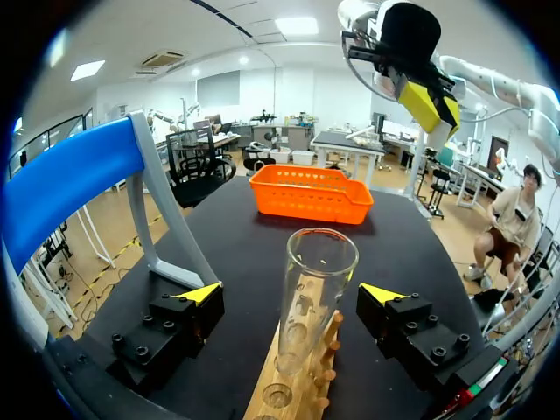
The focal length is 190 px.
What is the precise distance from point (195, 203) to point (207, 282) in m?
1.15

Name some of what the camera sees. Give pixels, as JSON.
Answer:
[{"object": "test tube", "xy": [319, 263]}]

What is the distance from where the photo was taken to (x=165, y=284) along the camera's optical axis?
0.851ft

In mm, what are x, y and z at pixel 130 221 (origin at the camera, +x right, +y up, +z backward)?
(-2020, -44, -1747)

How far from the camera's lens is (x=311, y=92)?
13.469 feet

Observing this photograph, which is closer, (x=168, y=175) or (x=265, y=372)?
(x=265, y=372)

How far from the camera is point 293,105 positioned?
4370mm

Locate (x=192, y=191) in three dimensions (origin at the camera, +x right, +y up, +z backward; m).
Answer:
(-0.758, 0.216, -1.329)

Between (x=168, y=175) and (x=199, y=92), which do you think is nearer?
(x=168, y=175)

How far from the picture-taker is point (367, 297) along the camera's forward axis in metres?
0.09

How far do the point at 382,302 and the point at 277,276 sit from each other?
0.24m

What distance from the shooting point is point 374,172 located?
3403 mm

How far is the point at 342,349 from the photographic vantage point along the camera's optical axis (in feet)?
0.62

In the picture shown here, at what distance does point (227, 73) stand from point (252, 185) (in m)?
5.91

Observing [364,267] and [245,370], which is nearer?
[245,370]

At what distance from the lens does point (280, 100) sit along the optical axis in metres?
4.40

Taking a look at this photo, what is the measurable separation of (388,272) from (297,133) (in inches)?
142.95

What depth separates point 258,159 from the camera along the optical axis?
1.69 meters
